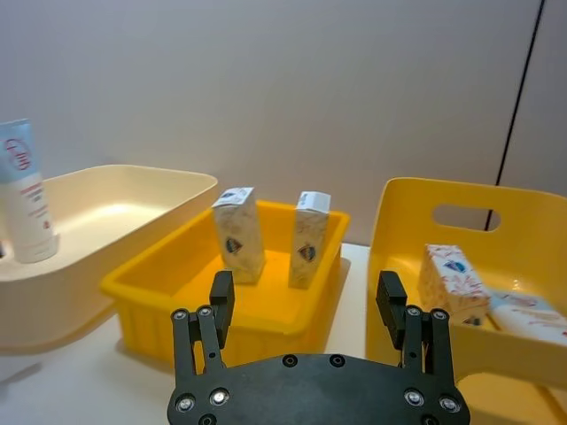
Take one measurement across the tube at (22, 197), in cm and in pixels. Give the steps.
Real size ≈ 17.4 cm
Opposite edges: (5, 123), (38, 260)
Size in the image = √((38 - 5)² + (260 - 123)²) = 141 px
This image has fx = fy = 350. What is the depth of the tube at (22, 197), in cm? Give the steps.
Depth = focal length · real size / size in the image = 350 · 17.4 / 141 = 43.2 cm
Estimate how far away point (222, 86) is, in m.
0.51
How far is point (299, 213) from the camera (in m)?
0.37
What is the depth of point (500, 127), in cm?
41.5
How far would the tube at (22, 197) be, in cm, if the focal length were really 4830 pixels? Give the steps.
Depth = focal length · real size / size in the image = 4830 · 17.4 / 141 = 596.0 cm
